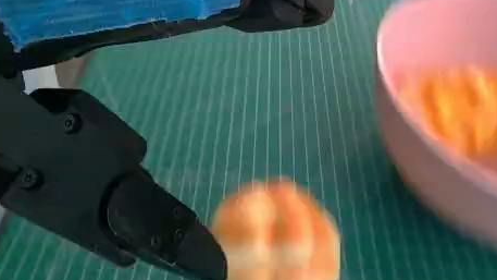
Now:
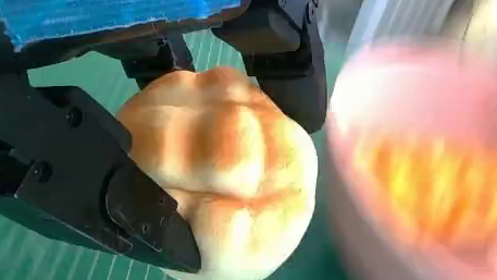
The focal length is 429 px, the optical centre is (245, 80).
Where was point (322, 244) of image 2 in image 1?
[385, 166]
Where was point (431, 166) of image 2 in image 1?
[477, 87]
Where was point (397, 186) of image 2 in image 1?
[446, 109]
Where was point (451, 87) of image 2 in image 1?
[495, 12]
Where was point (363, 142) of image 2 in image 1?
[413, 74]
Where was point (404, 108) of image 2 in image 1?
[449, 38]
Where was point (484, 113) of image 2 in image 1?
out of view
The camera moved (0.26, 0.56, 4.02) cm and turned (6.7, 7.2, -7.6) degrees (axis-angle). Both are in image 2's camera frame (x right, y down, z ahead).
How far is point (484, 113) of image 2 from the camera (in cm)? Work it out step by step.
Same point in image 1: out of view, so can't triangulate
Depth by eye: about 30.0 cm
